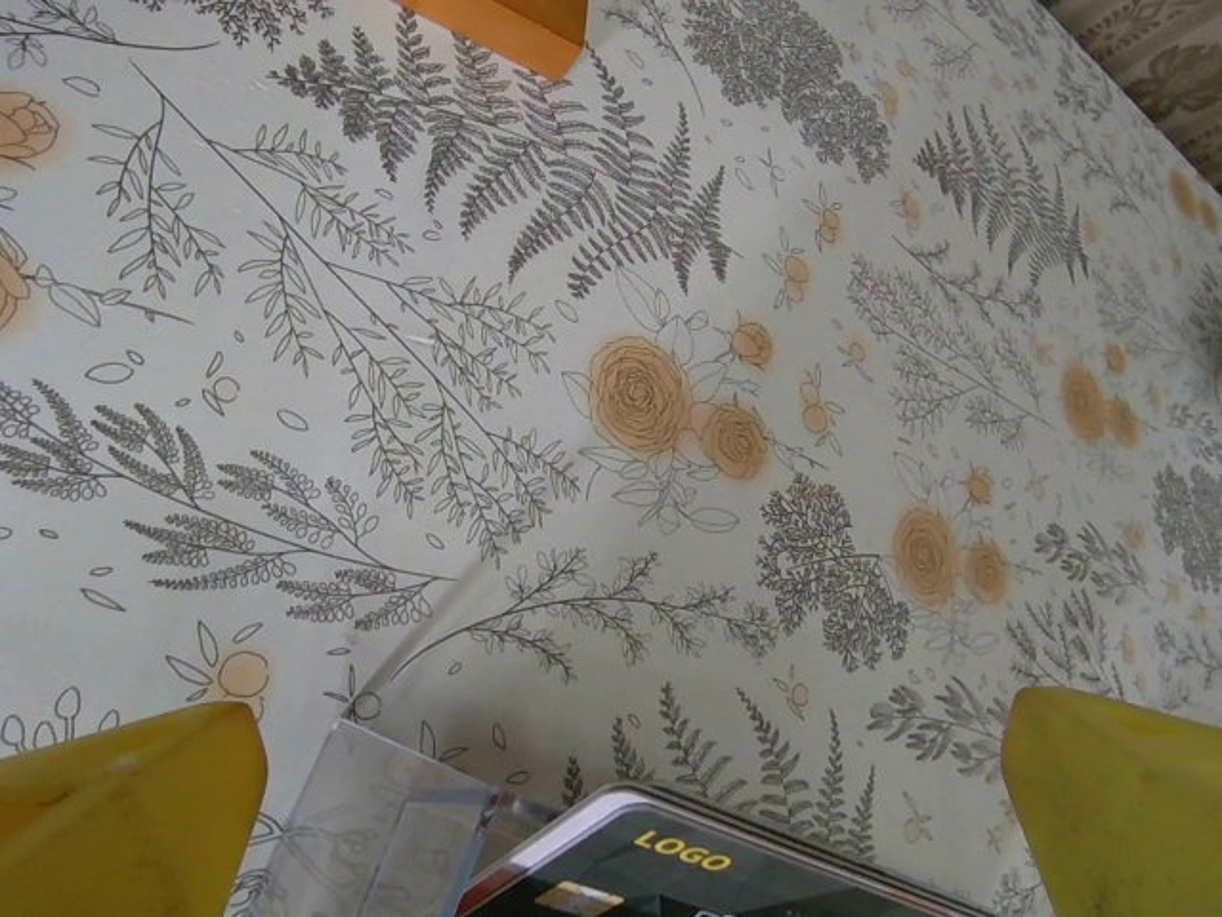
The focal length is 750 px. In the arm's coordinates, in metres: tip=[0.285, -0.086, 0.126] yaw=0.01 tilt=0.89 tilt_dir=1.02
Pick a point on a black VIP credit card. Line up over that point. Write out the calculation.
Black VIP credit card: pixel (646, 864)
Spot straight below the gripper: (384, 700)
Offset right in the picture: about 0.009 m
Offset up in the picture: about -0.018 m
Picture right, in the arm's axes = (cos(yaw), sin(yaw)) = (cos(0.01), sin(0.01)) = (1.000, 0.010)
Picture up, in the arm's axes = (-sin(yaw), cos(yaw)) = (-0.010, 1.000)
Move = offset right * picture right + offset up * picture up = 0.009 * (1.000, 0.010) + (-0.018) * (-0.010, 1.000) = (0.009, -0.018) m
New position = tip + move = (0.285, -0.086) + (0.009, -0.018) = (0.294, -0.104) m
Distance to move = sqrt(0.009^2 + (-0.018)^2) = 0.02012 m
Lined up already (within 0.02 m)? 0.02012 >= 0.02, so no
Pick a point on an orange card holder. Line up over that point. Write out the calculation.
Orange card holder: pixel (537, 33)
Spot straight below the gripper: (384, 700)
Offset right in the picture: about 0.027 m
Offset up in the picture: about 0.200 m
Picture right, in the arm's axes = (cos(yaw), sin(yaw)) = (cos(0.01), sin(0.01)) = (1.000, 0.010)
Picture up, in the arm's axes = (-sin(yaw), cos(yaw)) = (-0.010, 1.000)
Move = offset right * picture right + offset up * picture up = 0.027 * (1.000, 0.010) + 0.200 * (-0.010, 1.000) = (0.025, 0.200) m
New position = tip + move = (0.285, -0.086) + (0.025, 0.200) = (0.310, 0.114) m
Distance to move = sqrt(0.025^2 + 0.200^2) = 0.202 m
Lined up already (within 0.02 m)? 0.202 >= 0.02, so no
